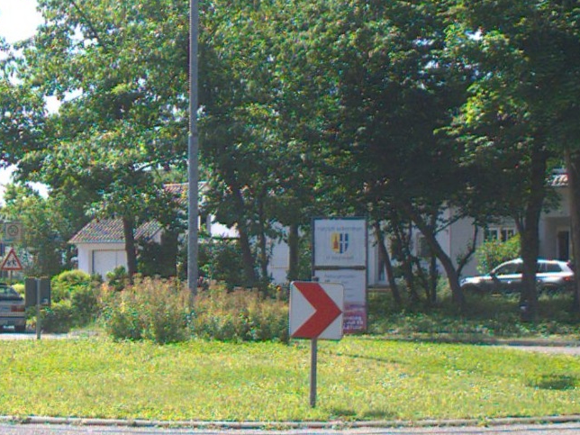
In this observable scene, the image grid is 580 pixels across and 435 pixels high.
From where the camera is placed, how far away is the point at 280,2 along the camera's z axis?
4386 cm

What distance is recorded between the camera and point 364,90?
39158 mm

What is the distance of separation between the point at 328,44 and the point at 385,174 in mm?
4903

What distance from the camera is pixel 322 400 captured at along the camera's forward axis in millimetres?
14021

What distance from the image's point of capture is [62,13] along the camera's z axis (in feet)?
151

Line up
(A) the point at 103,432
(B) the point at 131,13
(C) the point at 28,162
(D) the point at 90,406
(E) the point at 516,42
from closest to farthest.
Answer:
(A) the point at 103,432, (D) the point at 90,406, (E) the point at 516,42, (B) the point at 131,13, (C) the point at 28,162

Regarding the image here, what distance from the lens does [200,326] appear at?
1888 centimetres

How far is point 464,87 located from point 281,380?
2136cm

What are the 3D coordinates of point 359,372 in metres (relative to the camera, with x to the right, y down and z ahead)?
(0.78, 1.69, 16.82)

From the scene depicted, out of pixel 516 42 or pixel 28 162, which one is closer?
pixel 516 42

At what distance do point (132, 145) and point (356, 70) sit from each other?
6036 millimetres

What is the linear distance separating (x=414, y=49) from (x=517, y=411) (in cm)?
2351

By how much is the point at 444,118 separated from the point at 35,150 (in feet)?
38.8

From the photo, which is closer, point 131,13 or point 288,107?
point 131,13

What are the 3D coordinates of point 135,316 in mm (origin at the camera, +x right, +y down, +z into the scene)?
(-2060, 1265, 19389)

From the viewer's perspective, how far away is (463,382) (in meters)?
16.1

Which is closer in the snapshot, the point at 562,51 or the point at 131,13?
the point at 562,51

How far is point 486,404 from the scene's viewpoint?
549 inches

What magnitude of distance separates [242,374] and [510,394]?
284 centimetres

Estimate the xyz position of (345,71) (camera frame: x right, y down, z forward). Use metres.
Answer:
(1.44, -3.75, 40.04)

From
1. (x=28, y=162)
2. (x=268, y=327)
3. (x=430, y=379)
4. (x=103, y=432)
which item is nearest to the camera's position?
(x=103, y=432)

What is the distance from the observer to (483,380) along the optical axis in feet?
54.0

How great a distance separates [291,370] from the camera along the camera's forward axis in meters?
16.4
